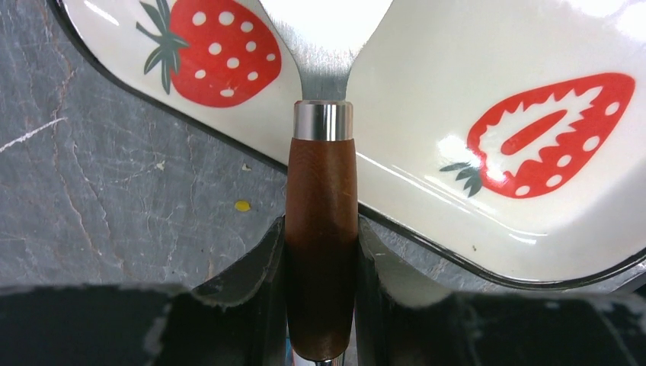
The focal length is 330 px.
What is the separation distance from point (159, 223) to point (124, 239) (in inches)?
1.43

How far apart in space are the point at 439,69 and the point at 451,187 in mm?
52

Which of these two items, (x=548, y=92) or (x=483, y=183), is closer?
(x=548, y=92)

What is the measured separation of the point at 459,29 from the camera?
0.118 metres

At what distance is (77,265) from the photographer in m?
0.247

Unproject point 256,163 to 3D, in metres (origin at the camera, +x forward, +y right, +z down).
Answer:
(0.169, -0.037, -0.011)

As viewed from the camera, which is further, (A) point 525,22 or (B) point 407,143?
(B) point 407,143

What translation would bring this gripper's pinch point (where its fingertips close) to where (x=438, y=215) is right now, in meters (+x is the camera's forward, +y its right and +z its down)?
(0.001, 0.052, -0.004)

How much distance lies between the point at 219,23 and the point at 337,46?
66mm

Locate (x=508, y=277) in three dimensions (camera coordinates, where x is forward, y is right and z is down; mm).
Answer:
(147, 81, 42)

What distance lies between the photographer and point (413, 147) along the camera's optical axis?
0.468ft

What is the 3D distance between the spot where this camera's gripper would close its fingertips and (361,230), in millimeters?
28

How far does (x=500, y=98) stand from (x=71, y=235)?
27.7 cm

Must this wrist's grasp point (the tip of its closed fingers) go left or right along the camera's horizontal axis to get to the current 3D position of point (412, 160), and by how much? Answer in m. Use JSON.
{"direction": "right", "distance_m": 0.039}

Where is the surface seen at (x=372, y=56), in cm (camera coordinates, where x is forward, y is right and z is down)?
(12.9, 1.7, -5.0)

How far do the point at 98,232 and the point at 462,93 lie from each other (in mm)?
238

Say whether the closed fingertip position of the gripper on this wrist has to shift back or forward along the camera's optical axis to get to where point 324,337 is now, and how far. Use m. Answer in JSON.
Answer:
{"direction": "back", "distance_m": 0.039}

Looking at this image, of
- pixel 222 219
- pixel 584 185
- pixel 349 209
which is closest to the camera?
pixel 349 209

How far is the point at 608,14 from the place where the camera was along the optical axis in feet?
0.353

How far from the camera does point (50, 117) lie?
0.183 m

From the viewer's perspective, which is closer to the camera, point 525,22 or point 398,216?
point 525,22

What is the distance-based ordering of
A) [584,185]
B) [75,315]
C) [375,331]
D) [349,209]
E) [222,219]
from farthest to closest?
[222,219] > [584,185] > [349,209] > [375,331] > [75,315]

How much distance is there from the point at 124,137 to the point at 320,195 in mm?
135

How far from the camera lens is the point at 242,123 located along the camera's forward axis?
14.5cm

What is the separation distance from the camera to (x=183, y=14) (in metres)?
0.136

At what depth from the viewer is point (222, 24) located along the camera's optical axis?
135 millimetres

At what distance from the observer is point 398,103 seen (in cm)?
13.5
